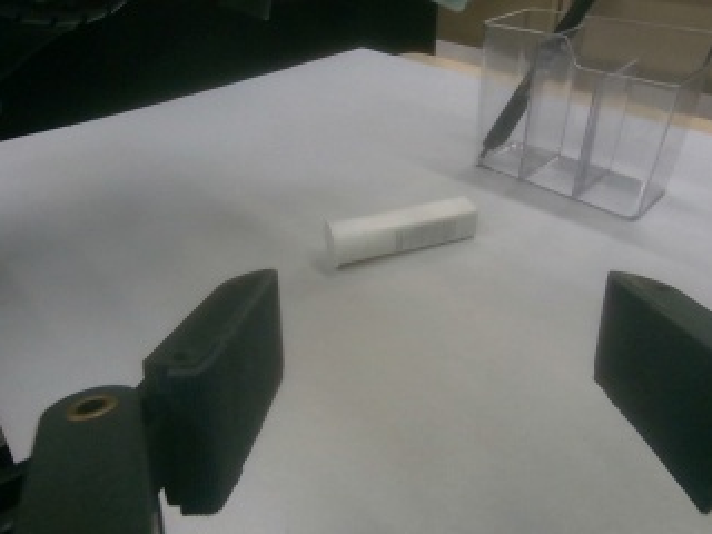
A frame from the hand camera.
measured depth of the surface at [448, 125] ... 43.2 cm
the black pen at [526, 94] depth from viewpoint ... 30.4 cm
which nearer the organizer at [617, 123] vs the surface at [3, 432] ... The surface at [3, 432]
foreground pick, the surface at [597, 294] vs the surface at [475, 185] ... The surface at [597, 294]
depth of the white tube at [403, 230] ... 27.2 cm
